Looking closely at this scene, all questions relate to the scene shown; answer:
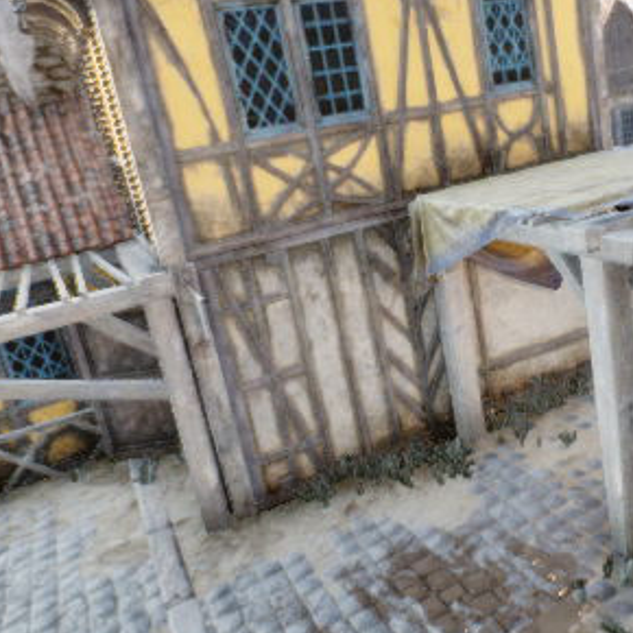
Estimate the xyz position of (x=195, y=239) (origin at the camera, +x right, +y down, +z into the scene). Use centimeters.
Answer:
(-115, -80, 723)

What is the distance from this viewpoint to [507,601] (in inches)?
232

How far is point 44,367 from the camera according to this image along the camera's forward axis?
1012cm

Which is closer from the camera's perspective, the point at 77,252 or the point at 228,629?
the point at 228,629

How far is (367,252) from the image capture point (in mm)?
7910

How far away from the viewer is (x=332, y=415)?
27.0 ft

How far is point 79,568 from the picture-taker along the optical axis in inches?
317

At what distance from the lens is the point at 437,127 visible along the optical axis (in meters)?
7.82

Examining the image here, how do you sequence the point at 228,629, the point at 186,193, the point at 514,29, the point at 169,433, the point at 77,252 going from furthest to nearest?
the point at 169,433, the point at 77,252, the point at 514,29, the point at 186,193, the point at 228,629

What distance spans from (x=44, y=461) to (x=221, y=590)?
4360 millimetres

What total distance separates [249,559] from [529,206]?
4487 millimetres

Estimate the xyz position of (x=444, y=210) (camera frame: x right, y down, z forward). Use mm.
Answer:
(1343, -1104, 7030)

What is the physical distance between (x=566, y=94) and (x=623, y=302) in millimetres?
4136

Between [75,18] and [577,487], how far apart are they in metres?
7.02

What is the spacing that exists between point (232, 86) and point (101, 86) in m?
2.07

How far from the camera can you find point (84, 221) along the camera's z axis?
9.74 metres

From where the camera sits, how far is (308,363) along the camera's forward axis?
7.97 metres

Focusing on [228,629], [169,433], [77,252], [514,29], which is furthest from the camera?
[169,433]

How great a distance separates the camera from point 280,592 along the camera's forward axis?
6811mm

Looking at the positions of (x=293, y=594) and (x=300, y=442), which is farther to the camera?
(x=300, y=442)

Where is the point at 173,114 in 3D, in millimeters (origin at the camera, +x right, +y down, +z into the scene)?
(-1326, -1972, 6940)

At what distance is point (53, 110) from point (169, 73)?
4.47m
